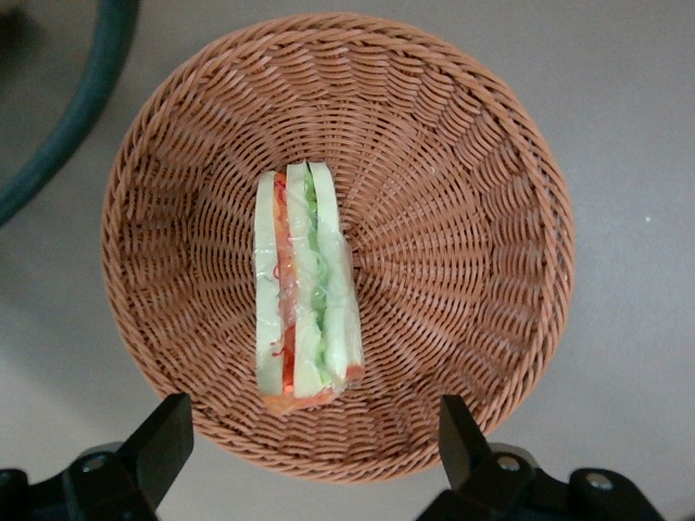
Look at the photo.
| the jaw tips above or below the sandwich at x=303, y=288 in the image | Below. |
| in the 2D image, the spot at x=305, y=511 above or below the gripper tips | Below. |
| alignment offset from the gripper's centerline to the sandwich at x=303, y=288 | Left by 0.5 in; up by 1.3 in. |
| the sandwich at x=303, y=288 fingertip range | 2.7 in. |
